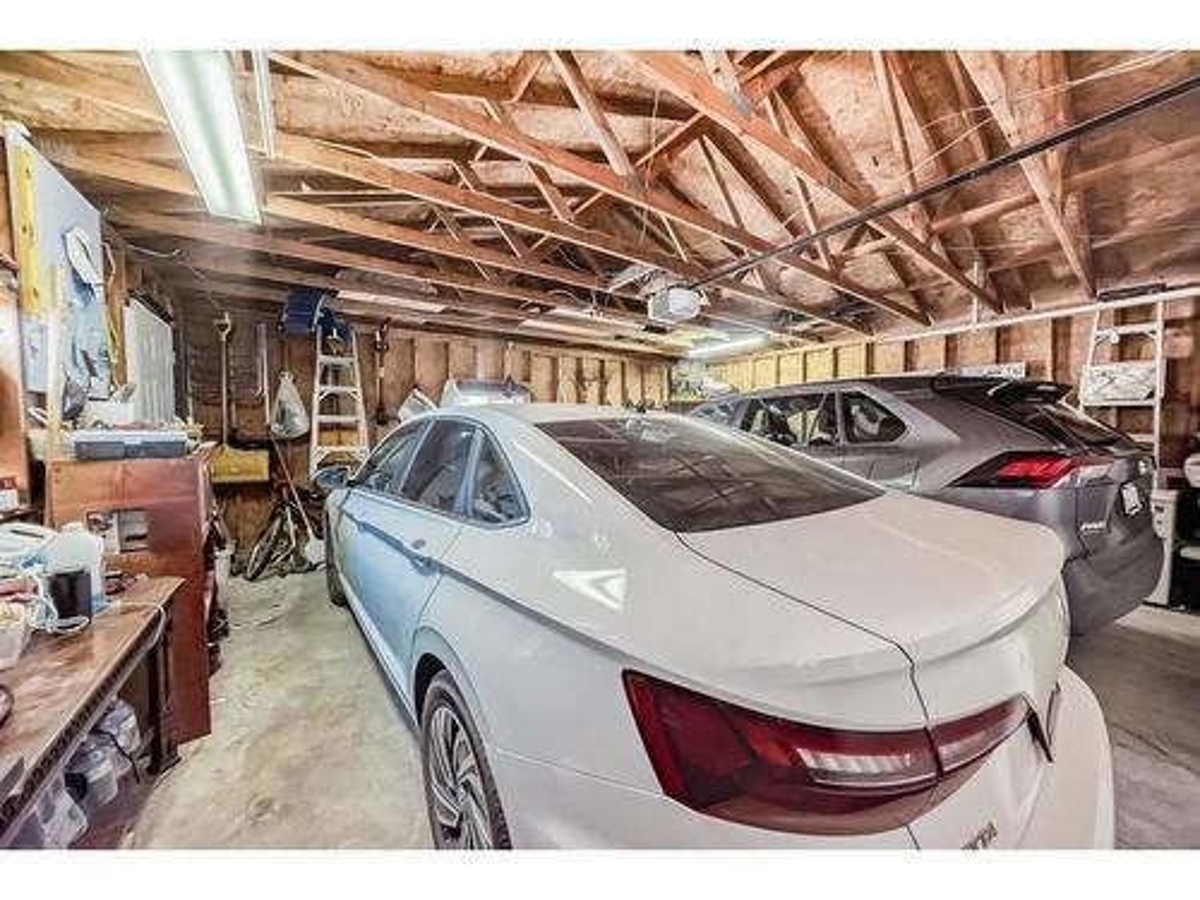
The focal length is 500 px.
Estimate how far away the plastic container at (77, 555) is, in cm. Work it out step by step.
Edges: (93, 531), (93, 612)
Real span ≈ 25.3 cm
Apparent span = 612 − 531 = 81 px
Depth = focal length × real span / apparent span = 500 × 25.3 / 81 = 156.2 cm
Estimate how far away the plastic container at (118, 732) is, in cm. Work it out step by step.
Edges: (100, 718), (137, 756)
Real span ≈ 17.0 cm
Apparent span = √((137 − 100)² + (756 − 718)²) = 53 px
Depth = focal length × real span / apparent span = 500 × 17.0 / 53 = 160.4 cm
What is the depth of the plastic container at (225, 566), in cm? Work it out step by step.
Edges: (226, 542), (222, 589)
Real span ≈ 35.1 cm
Apparent span = √((226 − 222)² + (589 − 542)²) = 47 px
Depth = focal length × real span / apparent span = 500 × 35.1 / 47 = 373.4 cm
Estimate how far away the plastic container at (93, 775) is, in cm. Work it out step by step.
Edges: (93, 735), (93, 814)
Real span ≈ 22.8 cm
Apparent span = 814 − 735 = 79 px
Depth = focal length × real span / apparent span = 500 × 22.8 / 79 = 144.3 cm
